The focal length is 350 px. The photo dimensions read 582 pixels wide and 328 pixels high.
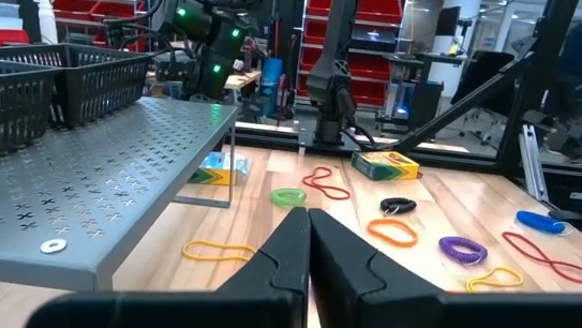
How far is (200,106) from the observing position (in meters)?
0.413

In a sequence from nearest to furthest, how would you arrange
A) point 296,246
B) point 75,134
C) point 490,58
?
point 296,246, point 75,134, point 490,58

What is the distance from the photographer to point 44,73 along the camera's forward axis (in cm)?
23.4

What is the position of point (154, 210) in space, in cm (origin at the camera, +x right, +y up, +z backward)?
(-7.6, -2.6, -18.9)

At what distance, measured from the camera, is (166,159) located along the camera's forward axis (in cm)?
24.7

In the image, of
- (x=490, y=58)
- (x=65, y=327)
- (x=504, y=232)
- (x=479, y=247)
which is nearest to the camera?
(x=65, y=327)

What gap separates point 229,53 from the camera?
0.514 metres

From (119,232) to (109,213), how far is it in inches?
0.76

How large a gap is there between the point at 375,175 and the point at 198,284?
385mm

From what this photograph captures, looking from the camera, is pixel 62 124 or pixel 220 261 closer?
pixel 62 124

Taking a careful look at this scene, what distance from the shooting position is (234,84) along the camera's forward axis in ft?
6.004

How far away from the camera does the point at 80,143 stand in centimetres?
25.9

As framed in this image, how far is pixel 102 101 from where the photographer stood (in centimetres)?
32.0

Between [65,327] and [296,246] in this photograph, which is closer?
[65,327]

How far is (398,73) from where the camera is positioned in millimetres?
3874

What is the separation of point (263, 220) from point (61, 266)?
1.058ft

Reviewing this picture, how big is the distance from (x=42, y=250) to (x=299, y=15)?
3.996 metres

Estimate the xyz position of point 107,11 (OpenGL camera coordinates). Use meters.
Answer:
(-1.903, 1.585, -3.507)

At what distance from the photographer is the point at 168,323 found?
0.034 meters

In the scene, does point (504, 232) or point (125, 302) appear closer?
point (125, 302)

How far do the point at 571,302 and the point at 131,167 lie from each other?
0.233 m

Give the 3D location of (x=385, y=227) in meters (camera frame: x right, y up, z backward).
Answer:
(0.124, -0.084, -0.464)

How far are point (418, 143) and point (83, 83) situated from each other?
1.983 ft
